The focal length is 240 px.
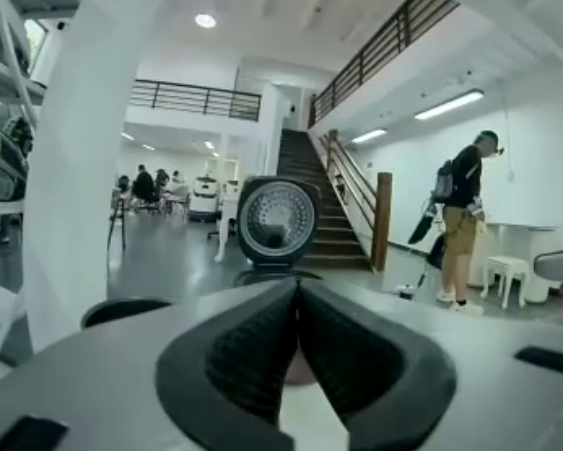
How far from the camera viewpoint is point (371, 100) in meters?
3.207

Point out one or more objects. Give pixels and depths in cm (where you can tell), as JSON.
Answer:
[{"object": "pot", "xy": [129, 311]}, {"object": "lid", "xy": [275, 218], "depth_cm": 75.8}]

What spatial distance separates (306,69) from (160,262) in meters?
6.077

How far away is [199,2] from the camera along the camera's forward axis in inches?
167.13

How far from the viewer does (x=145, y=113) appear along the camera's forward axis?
17.369ft

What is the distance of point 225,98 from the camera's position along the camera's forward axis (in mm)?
5570

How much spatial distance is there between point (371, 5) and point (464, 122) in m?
3.788

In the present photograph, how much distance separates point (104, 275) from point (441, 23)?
3299mm

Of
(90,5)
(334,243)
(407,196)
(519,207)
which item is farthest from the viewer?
(407,196)

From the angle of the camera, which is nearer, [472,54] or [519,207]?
[472,54]

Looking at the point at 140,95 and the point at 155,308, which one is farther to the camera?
the point at 140,95

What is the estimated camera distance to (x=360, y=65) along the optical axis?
360.1 centimetres

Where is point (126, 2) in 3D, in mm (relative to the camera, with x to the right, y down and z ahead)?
(-594, -766, 567)

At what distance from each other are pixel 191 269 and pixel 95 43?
242.1 centimetres

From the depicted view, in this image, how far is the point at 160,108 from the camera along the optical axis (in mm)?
5355

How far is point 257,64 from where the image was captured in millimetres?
5655

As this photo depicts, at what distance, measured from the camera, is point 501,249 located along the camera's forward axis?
7.453 feet

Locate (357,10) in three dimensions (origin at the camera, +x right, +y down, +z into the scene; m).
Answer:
(1.790, -4.934, 4.134)
